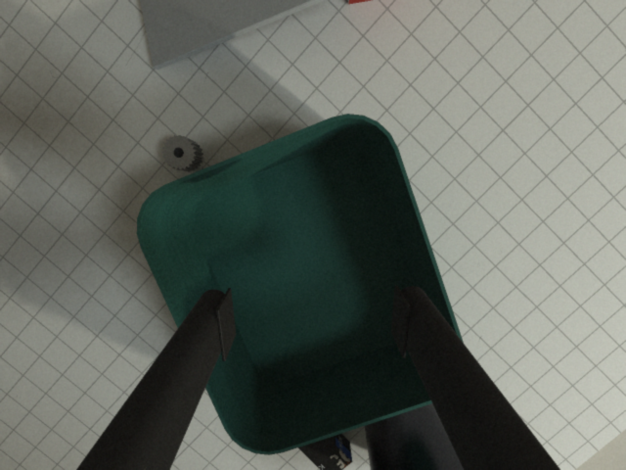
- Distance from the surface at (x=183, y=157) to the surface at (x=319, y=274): 13.0cm
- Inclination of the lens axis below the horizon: 82 degrees
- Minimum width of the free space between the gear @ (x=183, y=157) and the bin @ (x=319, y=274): 1.8cm
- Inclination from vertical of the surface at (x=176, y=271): 0 degrees
